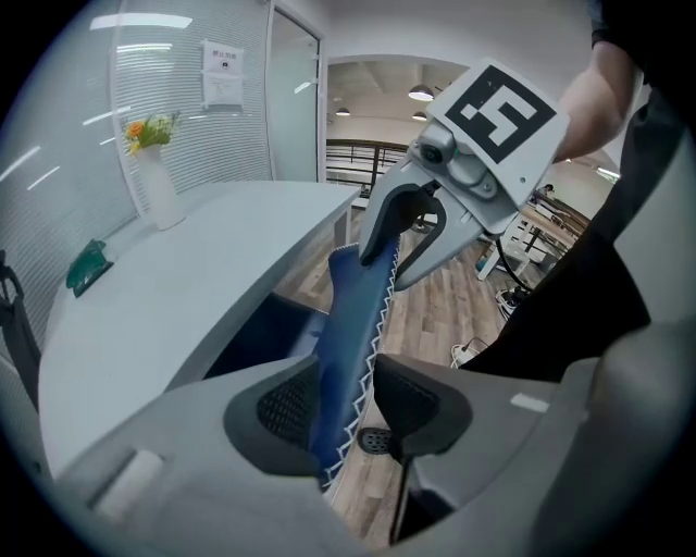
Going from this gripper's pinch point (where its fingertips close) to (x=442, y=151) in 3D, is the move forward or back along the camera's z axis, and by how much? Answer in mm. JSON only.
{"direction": "back", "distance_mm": 24}

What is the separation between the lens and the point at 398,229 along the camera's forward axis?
17.2cm

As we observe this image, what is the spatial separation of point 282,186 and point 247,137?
0.972 meters

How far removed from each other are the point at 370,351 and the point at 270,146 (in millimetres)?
1759

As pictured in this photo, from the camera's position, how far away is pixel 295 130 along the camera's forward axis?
139.5 centimetres

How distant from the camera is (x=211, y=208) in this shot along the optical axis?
41.1 centimetres

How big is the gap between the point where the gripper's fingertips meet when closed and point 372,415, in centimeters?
82.3

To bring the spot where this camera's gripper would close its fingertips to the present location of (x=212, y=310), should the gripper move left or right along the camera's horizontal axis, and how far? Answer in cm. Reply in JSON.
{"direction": "left", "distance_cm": 16.4}

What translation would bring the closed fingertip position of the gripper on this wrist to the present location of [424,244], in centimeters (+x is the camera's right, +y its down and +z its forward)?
(6.1, -8.1, 2.2)

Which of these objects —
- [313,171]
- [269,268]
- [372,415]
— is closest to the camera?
[269,268]

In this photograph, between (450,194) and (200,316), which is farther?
(200,316)

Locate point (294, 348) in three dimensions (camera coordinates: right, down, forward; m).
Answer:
(-0.141, 0.202, 0.417)

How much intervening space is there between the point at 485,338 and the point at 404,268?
4.229 ft

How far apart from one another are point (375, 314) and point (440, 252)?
7.4 cm

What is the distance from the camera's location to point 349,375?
0.085m

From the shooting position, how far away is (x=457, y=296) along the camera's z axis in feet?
3.897

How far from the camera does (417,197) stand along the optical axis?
0.142 meters

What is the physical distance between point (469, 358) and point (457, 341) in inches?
5.61

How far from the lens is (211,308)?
0.530ft

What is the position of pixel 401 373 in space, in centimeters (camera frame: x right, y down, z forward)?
(2.6, 4.5, 6.6)

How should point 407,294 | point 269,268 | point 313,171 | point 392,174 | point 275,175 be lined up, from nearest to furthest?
1. point 392,174
2. point 269,268
3. point 407,294
4. point 275,175
5. point 313,171

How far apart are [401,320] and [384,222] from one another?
1006 mm

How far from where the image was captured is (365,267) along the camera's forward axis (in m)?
0.175

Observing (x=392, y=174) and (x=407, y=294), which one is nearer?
(x=392, y=174)

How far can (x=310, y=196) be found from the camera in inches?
18.21

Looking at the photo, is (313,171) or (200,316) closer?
(200,316)

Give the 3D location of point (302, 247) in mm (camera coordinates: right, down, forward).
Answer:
(-79, -52, 296)
